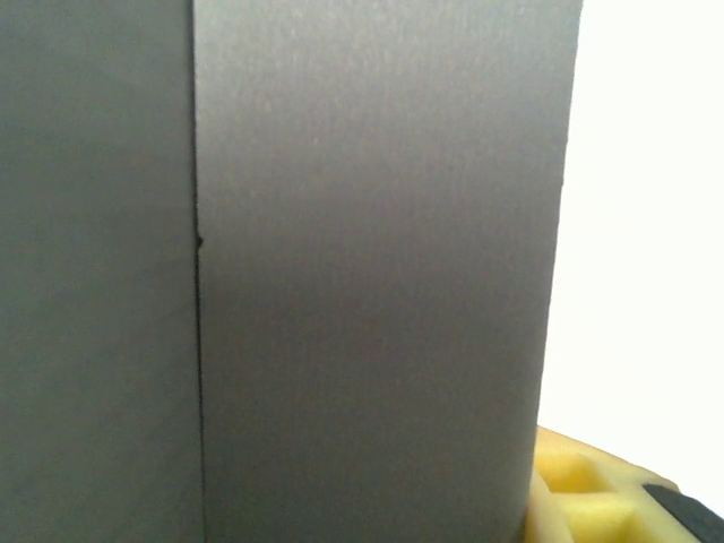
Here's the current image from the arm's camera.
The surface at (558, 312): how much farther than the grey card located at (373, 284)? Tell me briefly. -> 6.6 inches, approximately.
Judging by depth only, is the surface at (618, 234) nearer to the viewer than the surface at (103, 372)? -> No
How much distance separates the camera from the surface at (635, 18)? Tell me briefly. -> Approximately 8.9 inches.
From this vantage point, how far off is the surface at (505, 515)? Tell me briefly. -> Approximately 2.1 inches.
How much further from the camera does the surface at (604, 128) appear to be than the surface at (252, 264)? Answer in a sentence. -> It's 7.0 inches deeper.
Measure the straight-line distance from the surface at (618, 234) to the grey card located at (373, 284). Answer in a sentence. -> I get 8.1 inches.
